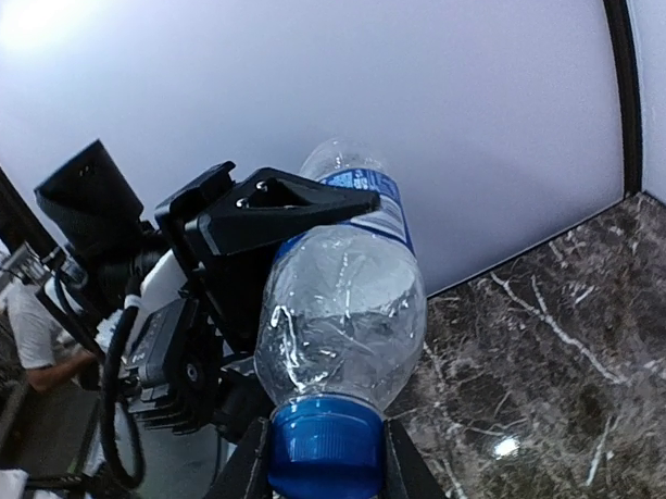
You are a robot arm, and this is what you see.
Q1. The surface at [409, 274] is less than 20 centimetres from camera, true?
A1. yep

Q2. is the camera less than 10 centimetres away from the dark blue cap
A2. yep

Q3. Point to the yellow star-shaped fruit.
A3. can't see any yellow star-shaped fruit

